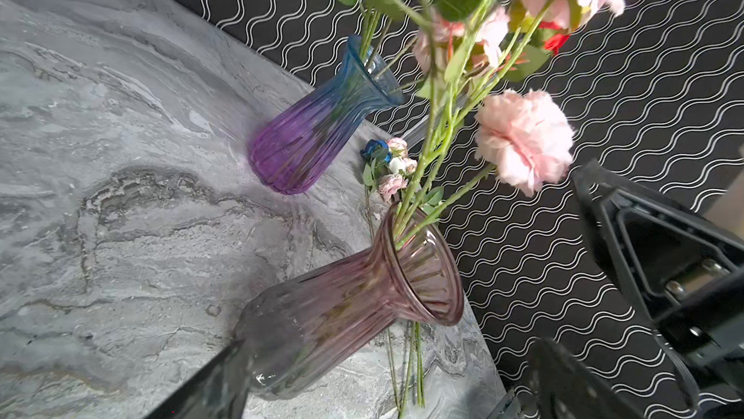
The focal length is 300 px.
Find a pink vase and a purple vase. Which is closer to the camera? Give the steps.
Pink vase: pixel (314, 317), depth ≈ 24.9 cm
Purple vase: pixel (302, 140), depth ≈ 40.0 cm
Comparison: 24.9 < 40.0
Closer to the camera: pink vase
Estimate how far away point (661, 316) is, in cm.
18.0
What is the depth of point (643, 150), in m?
0.640
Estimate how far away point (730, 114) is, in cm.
57.2
